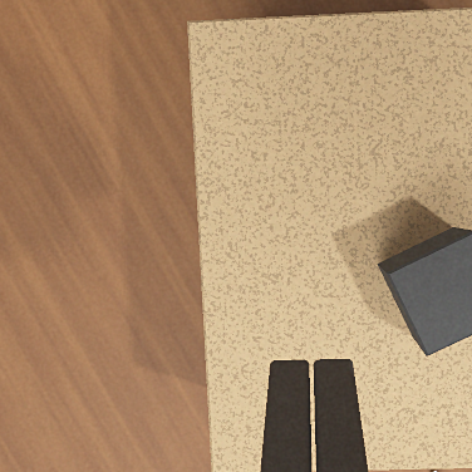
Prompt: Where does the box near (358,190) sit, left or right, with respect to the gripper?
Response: right

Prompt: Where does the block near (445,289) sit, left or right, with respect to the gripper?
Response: right

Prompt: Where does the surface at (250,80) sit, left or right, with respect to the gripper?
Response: left

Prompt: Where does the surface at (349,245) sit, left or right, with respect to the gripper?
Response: right

